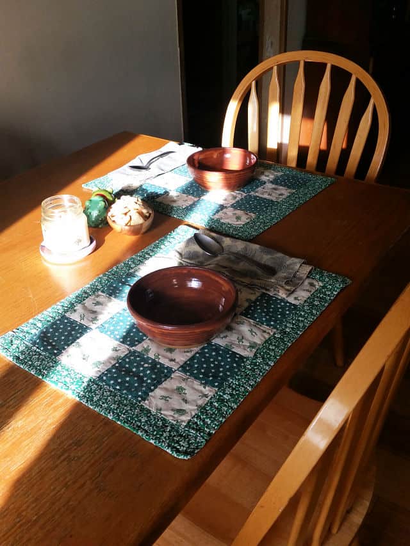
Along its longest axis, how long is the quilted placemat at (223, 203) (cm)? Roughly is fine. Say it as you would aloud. Forty-nine centimetres
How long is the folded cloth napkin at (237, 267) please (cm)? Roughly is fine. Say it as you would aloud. Twenty-six centimetres
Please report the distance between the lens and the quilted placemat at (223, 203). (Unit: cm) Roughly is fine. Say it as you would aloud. One hundred fifty-nine centimetres
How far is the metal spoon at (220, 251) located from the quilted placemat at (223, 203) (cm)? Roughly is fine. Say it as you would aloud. Twenty-one centimetres
